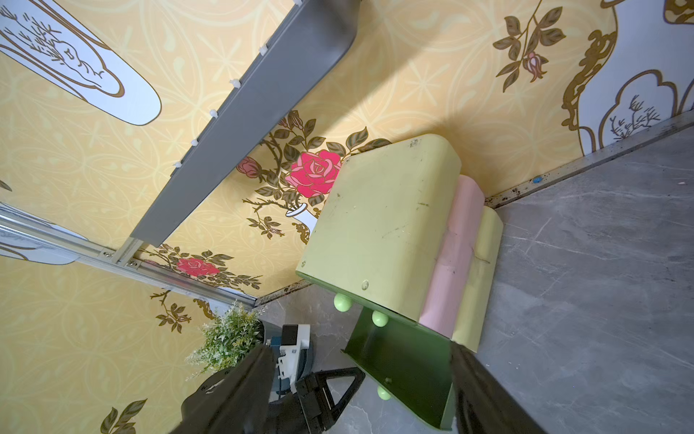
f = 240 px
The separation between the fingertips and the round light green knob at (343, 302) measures 0.213 meters.
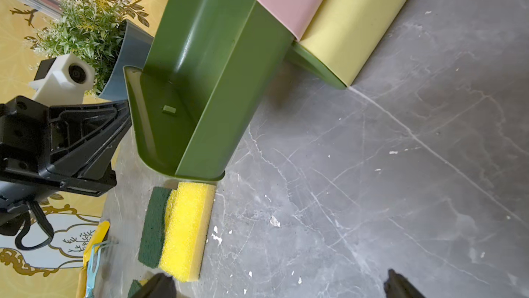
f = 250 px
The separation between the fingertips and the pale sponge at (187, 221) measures 0.273 meters.
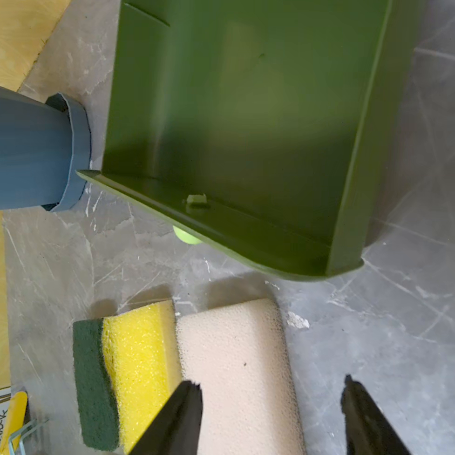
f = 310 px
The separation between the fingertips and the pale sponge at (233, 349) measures 0.098 meters.
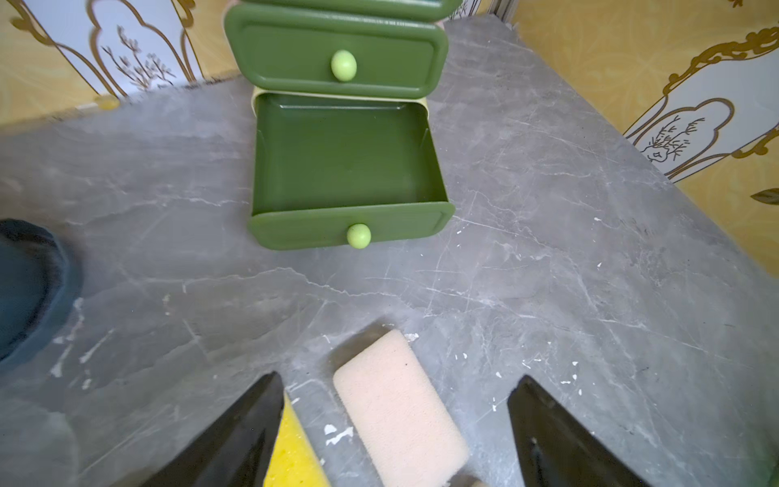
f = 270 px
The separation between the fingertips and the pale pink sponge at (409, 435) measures 0.168 meters.
